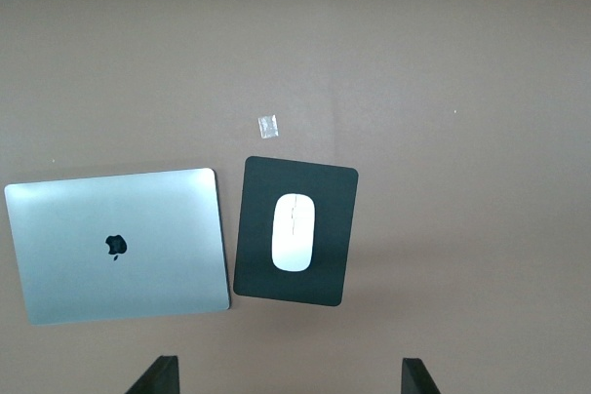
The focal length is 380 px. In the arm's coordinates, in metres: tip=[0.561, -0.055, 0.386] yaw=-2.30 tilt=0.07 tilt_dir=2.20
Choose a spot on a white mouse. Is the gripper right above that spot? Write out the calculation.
White mouse: at (294, 216)
Spot straight below the gripper: (312, 225)
Error right in the picture ≈ -0.025 m
Error up in the picture ≈ 0.013 m
Picture right, in the arm's axes = (cos(yaw), sin(yaw)) = (cos(-2.30), sin(-2.30)) = (-0.666, -0.746)
Picture up, in the arm's axes = (-sin(yaw), cos(yaw)) = (0.746, -0.666)
Move = error right × picture right + error up × picture up = -0.025 × (-0.666, -0.746) + 0.013 × (0.746, -0.666) = (0.026, 0.010) m
New position = tip + move = (0.561, -0.055) + (0.026, 0.010) = (0.587, -0.045) m
Length of the move = √(0.026² + 0.010²) = 0.028 m
Lined up (within 0.02 m)? 0.028 ≥ 0.02, so no
